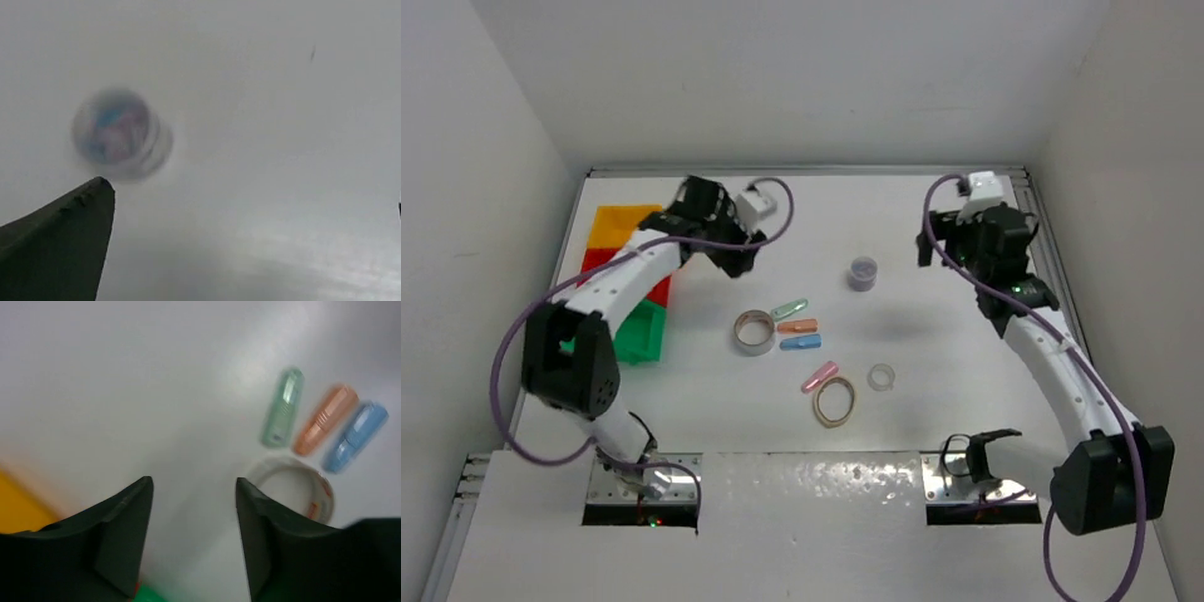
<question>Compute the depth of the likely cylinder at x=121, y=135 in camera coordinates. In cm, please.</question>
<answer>36.1</answer>
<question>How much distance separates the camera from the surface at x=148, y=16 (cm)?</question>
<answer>42.4</answer>
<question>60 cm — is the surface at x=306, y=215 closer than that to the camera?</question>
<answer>Yes</answer>
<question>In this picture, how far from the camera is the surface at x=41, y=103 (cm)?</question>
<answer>41.6</answer>
